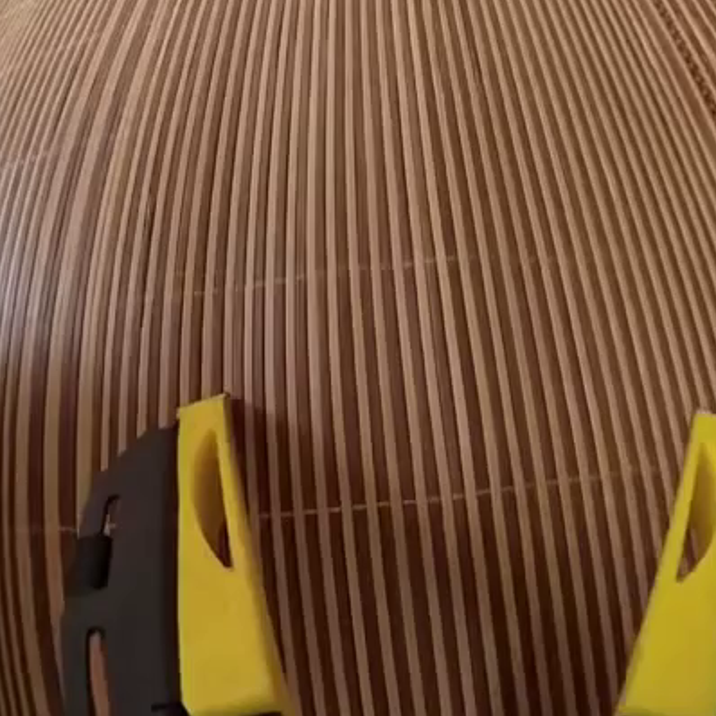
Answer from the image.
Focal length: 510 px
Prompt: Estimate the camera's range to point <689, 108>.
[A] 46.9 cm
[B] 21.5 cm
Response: B

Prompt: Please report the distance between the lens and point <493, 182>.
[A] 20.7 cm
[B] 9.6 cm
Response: A

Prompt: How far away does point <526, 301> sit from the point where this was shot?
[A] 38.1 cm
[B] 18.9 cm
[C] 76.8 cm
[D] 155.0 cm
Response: B

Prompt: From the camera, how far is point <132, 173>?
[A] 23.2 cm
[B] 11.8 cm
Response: A

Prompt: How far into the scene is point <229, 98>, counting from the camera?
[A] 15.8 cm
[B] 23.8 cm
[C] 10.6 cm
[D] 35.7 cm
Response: B

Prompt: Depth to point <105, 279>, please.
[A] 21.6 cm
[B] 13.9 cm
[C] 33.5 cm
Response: A

